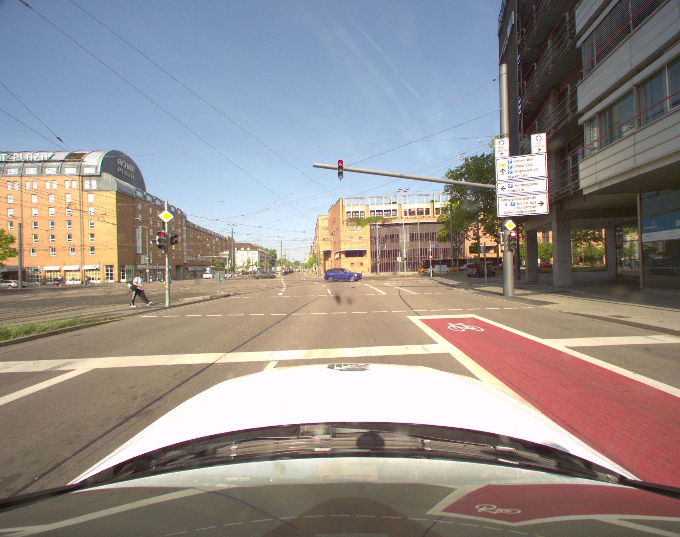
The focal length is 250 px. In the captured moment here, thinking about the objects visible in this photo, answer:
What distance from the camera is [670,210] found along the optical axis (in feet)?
31.4

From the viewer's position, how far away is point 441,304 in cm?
1033

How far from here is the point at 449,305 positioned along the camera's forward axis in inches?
398

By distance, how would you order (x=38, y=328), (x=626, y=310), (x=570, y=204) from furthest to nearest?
1. (x=570, y=204)
2. (x=626, y=310)
3. (x=38, y=328)

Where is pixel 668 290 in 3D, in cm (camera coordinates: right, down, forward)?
(1234, 87, 968)

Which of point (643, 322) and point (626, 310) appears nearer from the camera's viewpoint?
point (643, 322)

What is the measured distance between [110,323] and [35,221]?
7421 centimetres

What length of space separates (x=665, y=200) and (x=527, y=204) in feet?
14.1

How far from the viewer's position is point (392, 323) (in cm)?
701

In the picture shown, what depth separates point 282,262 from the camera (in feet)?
232

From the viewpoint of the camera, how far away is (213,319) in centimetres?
788

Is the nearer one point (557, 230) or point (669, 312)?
point (669, 312)

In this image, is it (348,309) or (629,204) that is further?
(629,204)

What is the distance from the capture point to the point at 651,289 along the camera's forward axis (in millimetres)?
10367

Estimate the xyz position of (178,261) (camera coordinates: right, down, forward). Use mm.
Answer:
(-51767, -1781, 79019)

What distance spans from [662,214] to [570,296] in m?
4.26

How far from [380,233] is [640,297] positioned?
57.3 m

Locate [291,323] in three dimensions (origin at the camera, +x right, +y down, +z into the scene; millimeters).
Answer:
(-1488, 1578, 7148)

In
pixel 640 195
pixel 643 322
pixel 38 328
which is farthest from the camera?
pixel 640 195

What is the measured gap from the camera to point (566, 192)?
13083 millimetres

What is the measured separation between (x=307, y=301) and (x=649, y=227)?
14645 millimetres

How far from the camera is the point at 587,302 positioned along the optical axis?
9269 millimetres

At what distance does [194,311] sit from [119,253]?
203 feet
